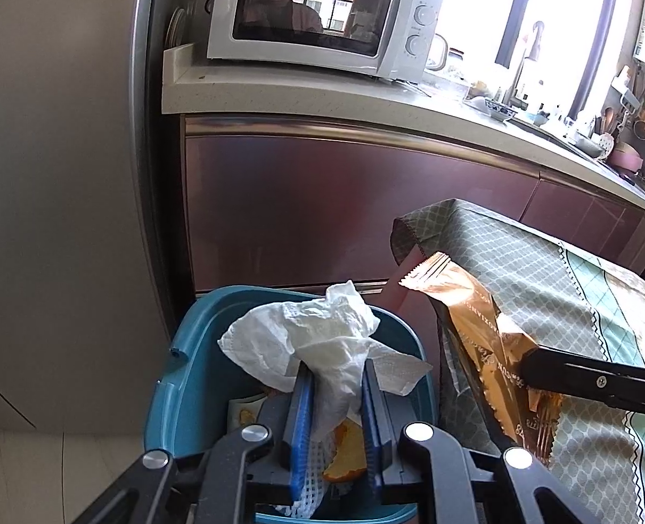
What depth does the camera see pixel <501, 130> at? I'd estimate 52.1 cm.
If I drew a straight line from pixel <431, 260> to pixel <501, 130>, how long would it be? The distance is about 52.2 cm.
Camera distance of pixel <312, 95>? Roughly 39.9 cm.
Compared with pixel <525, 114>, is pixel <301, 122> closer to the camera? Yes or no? yes
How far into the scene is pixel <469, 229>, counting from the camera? It's 33.4 cm away.
